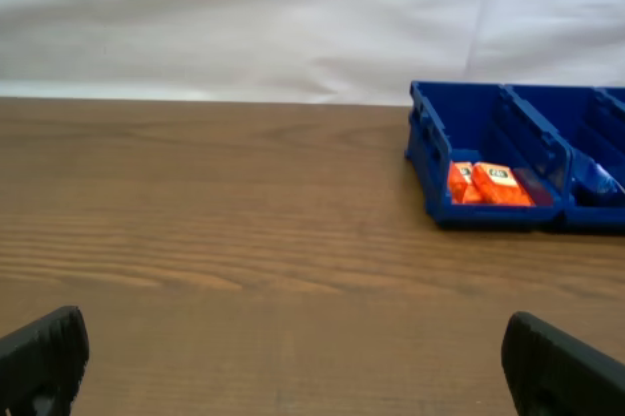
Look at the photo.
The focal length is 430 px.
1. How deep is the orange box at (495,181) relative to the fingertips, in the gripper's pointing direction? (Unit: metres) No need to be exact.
0.28 metres
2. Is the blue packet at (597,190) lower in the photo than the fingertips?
no
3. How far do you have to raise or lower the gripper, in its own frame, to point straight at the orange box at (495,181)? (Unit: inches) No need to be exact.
down: 4 inches
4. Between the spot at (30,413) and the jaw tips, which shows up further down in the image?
the spot at (30,413)
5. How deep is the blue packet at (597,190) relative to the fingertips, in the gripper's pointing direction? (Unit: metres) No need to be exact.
0.28 metres
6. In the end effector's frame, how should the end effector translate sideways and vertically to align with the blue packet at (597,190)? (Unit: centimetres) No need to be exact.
right: 26 centimetres and down: 11 centimetres
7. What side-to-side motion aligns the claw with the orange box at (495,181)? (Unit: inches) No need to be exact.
right: 7 inches
